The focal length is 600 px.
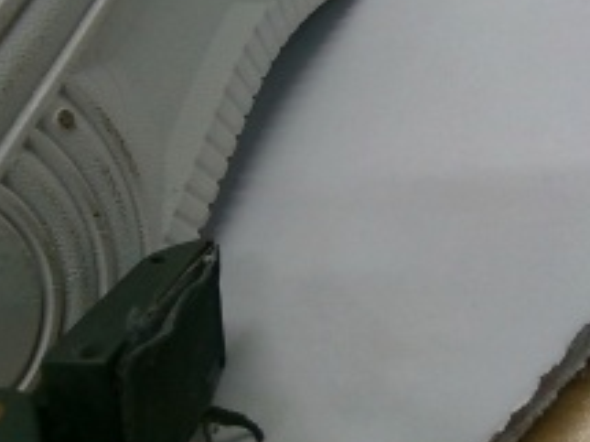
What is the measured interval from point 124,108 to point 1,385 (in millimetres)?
45

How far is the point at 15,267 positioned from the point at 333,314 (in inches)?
1.95

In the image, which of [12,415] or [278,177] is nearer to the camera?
[12,415]

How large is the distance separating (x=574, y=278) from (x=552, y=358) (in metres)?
0.01

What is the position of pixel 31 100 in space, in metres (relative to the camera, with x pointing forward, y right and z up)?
(0.086, -0.035, 0.016)

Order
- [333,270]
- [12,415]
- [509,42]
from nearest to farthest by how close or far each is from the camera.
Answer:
1. [12,415]
2. [333,270]
3. [509,42]

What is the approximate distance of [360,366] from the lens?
97 mm

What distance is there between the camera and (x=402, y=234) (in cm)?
11.1

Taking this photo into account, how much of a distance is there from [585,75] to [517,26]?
25mm

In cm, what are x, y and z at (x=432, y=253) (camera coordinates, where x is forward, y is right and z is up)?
(10.5, 2.5, -0.6)

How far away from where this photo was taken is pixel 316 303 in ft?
0.36

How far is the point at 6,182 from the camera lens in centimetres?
8.4

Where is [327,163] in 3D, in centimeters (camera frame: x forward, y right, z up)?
(13.1, 0.8, 1.2)

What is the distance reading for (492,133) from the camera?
0.12 metres

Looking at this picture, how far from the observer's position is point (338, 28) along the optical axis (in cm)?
16.1

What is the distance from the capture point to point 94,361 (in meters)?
0.06

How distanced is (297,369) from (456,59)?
0.264 feet

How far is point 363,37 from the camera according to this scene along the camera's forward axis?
0.15m

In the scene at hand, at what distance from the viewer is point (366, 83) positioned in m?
0.14

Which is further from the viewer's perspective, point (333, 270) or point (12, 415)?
point (333, 270)

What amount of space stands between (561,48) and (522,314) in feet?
0.22

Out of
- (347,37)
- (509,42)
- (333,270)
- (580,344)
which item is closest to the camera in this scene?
(580,344)
